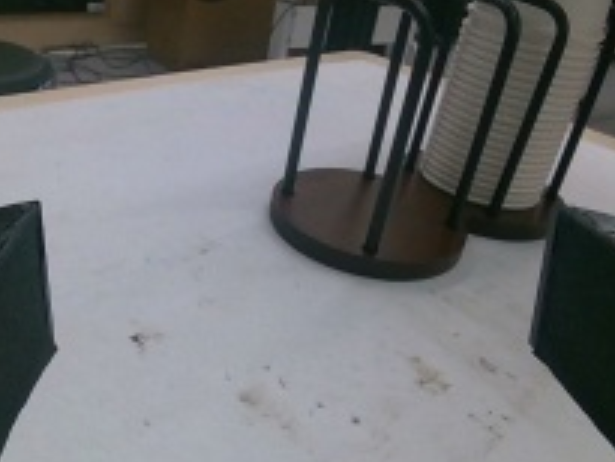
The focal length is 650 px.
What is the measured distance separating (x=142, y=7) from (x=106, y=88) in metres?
2.75

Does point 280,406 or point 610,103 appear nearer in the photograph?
point 280,406

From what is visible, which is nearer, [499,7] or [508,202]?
[499,7]

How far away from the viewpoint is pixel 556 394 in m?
0.28

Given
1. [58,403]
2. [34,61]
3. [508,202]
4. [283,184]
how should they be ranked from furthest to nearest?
[34,61]
[508,202]
[283,184]
[58,403]

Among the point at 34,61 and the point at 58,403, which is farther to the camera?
the point at 34,61

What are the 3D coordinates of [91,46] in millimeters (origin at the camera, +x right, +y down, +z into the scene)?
(-990, -844, 2889)

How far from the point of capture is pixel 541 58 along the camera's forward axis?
35.7 cm

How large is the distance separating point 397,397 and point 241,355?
62 mm

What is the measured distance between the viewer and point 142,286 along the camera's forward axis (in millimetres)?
282

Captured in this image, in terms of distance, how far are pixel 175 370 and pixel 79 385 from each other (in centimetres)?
3.6

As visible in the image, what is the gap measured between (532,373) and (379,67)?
0.49m

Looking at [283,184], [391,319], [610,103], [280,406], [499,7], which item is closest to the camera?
[280,406]

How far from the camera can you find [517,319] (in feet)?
1.05

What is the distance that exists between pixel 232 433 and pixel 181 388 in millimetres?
27

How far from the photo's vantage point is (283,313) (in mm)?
286

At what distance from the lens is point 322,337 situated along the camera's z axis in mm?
276

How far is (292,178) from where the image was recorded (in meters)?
0.36

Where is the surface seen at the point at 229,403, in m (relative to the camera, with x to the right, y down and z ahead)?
(-0.028, 0.062, 0.232)

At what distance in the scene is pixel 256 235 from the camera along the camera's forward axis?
1.119 ft

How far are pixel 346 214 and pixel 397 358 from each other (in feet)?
0.34

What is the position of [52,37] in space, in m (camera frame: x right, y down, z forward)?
(-1.120, -0.850, 2.752)

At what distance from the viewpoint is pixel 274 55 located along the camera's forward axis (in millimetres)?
2477
